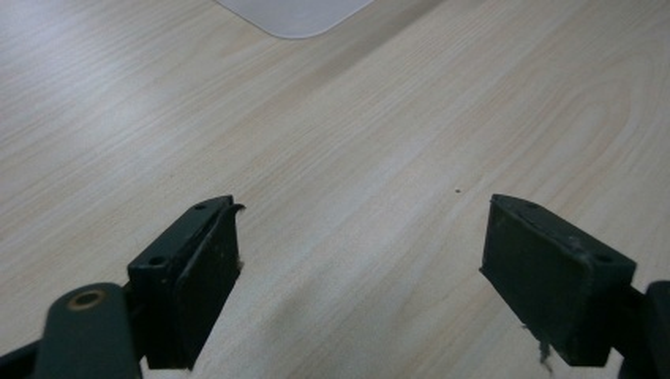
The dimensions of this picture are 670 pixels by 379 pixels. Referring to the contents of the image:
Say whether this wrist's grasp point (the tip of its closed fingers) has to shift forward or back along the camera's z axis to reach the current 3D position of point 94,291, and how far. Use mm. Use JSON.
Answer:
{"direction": "back", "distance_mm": 51}

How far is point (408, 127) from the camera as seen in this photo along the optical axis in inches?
6.79

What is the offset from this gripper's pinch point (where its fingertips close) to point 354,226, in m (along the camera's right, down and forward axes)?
(-0.001, 0.008, 0.033)

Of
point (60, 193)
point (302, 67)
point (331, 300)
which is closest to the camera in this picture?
point (331, 300)

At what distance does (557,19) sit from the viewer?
20.8 cm

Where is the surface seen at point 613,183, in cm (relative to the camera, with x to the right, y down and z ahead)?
(12.2, -0.3, 14.9)

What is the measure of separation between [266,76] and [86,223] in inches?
4.62

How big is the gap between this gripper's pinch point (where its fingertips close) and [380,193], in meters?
0.042

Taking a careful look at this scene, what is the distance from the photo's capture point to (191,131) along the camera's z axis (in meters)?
0.180

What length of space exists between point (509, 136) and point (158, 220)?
0.555 ft

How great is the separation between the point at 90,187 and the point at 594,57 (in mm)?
274

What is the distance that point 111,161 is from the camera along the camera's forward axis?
0.567ft

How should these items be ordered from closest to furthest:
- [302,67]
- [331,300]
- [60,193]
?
[331,300] < [60,193] < [302,67]

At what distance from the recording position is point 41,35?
0.765 ft

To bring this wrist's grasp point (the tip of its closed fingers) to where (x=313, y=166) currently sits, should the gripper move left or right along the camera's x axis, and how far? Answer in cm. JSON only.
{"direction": "left", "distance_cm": 2.0}

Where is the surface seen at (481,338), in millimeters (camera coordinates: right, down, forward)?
(52, 53, 121)

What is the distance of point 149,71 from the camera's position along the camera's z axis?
206mm

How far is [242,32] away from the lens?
0.221 metres

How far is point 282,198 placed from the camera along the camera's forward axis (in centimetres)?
15.6

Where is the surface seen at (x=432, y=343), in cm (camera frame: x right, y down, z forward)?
(3.4, 5.5, 12.1)

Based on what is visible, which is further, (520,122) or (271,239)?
(520,122)

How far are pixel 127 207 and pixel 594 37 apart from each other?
0.882ft

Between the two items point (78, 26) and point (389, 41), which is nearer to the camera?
point (389, 41)

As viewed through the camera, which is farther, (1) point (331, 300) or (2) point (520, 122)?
(2) point (520, 122)

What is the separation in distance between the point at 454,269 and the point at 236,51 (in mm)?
177

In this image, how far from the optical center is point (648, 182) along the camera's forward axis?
0.148 m
